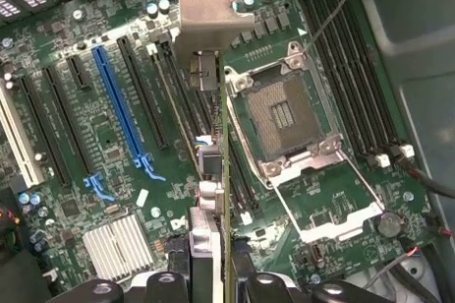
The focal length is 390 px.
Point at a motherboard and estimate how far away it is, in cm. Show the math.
Position in the image: (81, 81)
Endpoints: (17, 199), (382, 64)
Span in pixels = √((382 - 17)² + (199 - 64)²) = 389 px
Real span ≈ 30.4 cm
Depth = focal length · real span / span in pixels = 390 · 30.4 / 389 = 30.5 cm
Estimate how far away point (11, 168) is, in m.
0.30
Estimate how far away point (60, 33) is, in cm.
29.8
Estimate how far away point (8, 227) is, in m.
0.25
